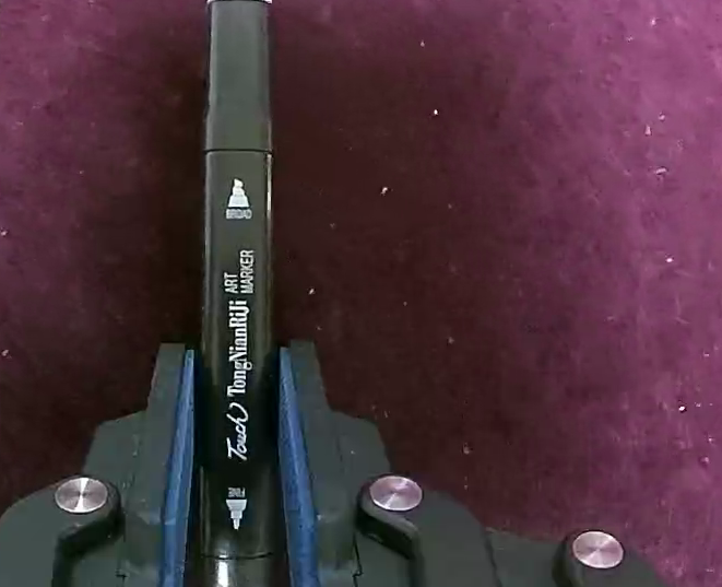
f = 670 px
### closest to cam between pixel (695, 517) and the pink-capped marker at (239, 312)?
That would be the pink-capped marker at (239, 312).

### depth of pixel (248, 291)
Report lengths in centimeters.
Around 11.7 cm.

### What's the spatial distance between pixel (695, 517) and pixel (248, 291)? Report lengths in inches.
I'd say 4.6 in.

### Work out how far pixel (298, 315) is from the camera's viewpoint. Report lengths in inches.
5.2 in or so.

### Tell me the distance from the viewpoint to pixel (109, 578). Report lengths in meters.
Its depth is about 0.071 m.

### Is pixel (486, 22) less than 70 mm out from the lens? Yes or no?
no

